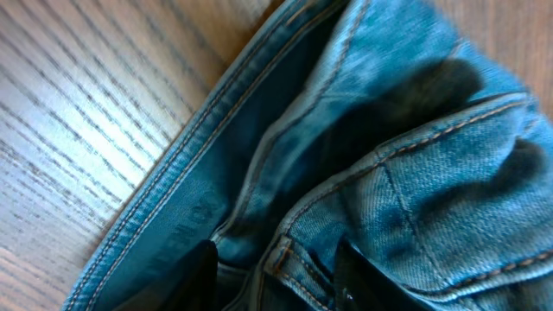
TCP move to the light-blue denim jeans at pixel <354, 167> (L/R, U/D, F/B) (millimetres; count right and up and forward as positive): (29, 23, 21)
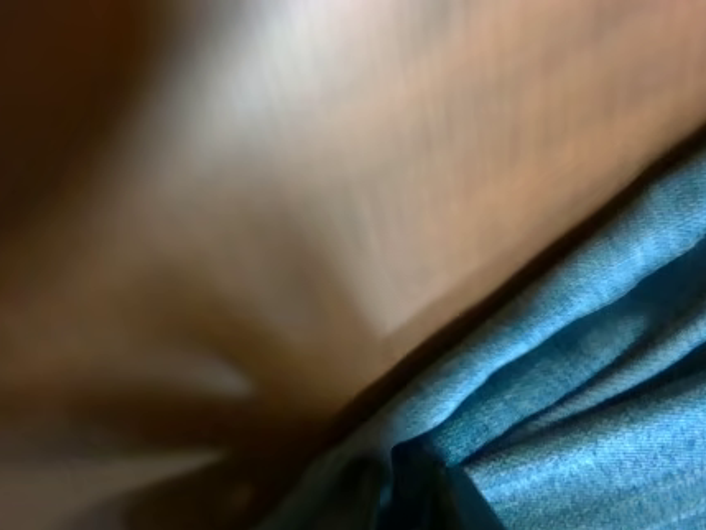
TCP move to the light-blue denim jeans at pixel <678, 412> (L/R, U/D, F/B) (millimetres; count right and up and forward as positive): (56, 3, 17)
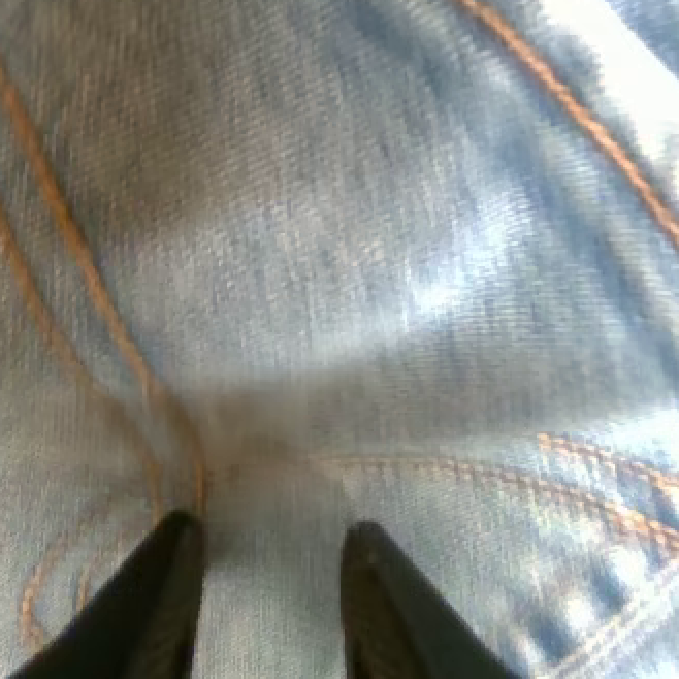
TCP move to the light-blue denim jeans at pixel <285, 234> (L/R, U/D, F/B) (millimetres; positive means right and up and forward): (2, 36, 31)
